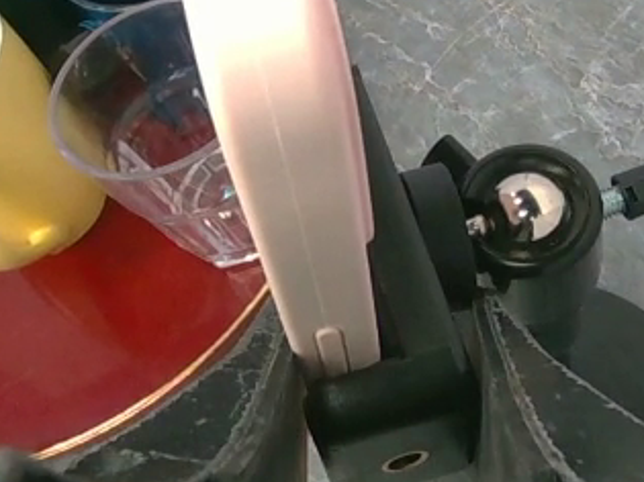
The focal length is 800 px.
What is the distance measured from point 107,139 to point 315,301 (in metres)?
0.253

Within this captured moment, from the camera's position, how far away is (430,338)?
0.120 m

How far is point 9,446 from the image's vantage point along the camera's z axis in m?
0.343

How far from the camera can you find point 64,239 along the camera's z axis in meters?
0.371

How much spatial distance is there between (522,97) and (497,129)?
0.021 meters

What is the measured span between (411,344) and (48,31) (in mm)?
298

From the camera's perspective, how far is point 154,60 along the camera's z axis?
33.9 cm

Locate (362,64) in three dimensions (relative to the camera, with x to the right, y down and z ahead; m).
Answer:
(0.021, -0.088, 0.394)

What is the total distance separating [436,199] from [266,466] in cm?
8.8

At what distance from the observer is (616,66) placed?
353 mm

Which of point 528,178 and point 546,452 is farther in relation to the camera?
point 528,178

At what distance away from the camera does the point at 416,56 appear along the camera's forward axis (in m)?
0.388

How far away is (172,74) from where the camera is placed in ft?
1.132

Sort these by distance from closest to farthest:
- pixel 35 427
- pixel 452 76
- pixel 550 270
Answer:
1. pixel 550 270
2. pixel 35 427
3. pixel 452 76

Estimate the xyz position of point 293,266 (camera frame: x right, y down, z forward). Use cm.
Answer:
(-0.3, 0.3, 9.9)

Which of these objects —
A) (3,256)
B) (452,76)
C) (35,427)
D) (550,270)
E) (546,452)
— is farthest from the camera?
(452,76)

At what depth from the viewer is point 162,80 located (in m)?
0.346

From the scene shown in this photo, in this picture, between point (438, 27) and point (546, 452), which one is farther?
point (438, 27)

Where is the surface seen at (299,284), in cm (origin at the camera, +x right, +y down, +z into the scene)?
(-0.3, 0.5, 10.1)

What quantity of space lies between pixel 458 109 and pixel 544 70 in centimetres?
4.5

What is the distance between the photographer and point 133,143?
0.346 meters

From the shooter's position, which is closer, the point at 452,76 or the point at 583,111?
the point at 583,111

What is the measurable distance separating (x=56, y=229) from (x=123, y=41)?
0.088m
